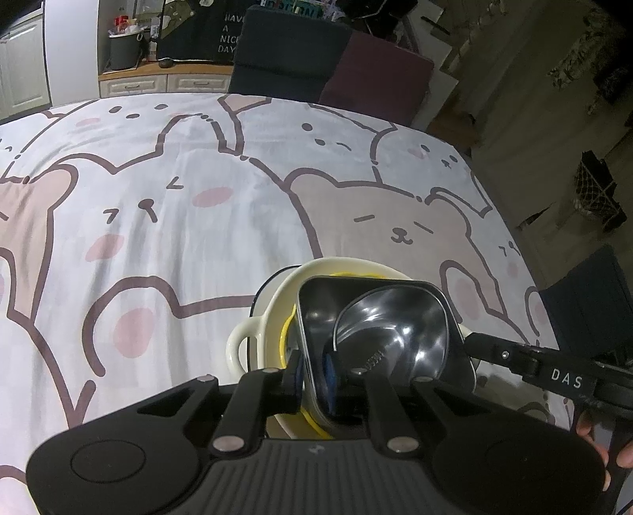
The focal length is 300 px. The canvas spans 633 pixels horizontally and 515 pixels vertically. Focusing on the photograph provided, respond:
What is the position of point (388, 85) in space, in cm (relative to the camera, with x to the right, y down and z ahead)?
(48.5, -136.7, 159.9)

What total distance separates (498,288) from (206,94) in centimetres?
60.7

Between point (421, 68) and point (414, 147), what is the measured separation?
63.52 inches

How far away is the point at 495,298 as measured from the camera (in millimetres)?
400

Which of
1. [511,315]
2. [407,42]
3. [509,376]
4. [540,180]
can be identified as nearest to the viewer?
[509,376]

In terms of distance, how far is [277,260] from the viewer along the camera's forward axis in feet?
1.01

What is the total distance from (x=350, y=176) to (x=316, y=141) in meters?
0.09

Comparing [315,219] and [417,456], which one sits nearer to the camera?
[417,456]

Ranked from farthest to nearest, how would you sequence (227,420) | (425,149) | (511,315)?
(425,149) → (511,315) → (227,420)

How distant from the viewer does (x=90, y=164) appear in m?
0.29

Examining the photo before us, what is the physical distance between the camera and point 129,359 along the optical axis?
214mm

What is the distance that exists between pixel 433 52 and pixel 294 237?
219.2cm

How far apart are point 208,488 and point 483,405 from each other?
7.5 cm

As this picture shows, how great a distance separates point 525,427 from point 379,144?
0.54 metres

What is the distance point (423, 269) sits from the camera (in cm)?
37.3

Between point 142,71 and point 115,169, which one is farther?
point 142,71

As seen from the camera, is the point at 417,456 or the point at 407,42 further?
the point at 407,42

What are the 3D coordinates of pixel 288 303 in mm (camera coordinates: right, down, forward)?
(-20, 10, 220)

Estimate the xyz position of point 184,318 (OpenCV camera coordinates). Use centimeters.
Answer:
(-11.9, 2.6, 24.9)

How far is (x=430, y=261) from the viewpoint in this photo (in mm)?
385

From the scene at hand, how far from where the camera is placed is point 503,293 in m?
0.41

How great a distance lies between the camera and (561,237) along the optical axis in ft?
5.59

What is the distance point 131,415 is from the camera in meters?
0.06
